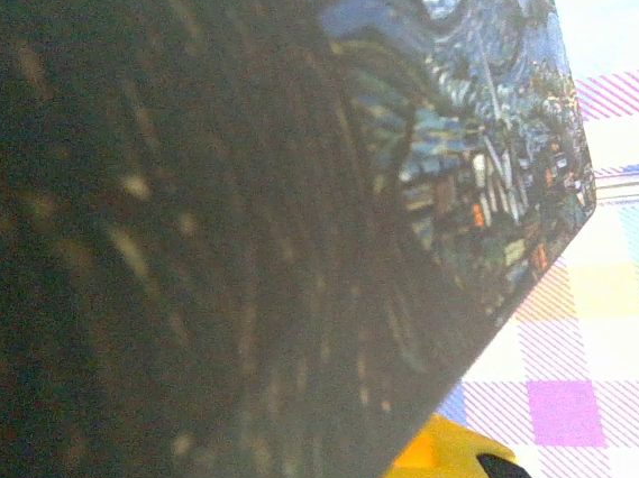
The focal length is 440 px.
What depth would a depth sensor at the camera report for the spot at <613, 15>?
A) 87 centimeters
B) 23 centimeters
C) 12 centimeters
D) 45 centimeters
D
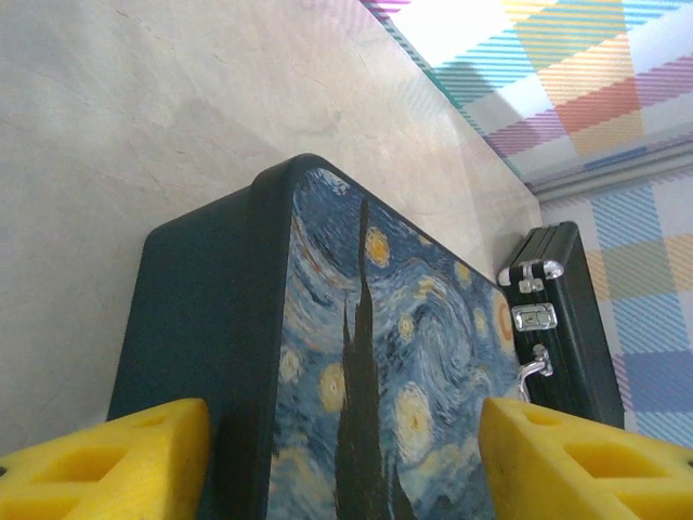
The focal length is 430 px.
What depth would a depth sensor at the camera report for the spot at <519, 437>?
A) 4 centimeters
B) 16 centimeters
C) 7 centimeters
C
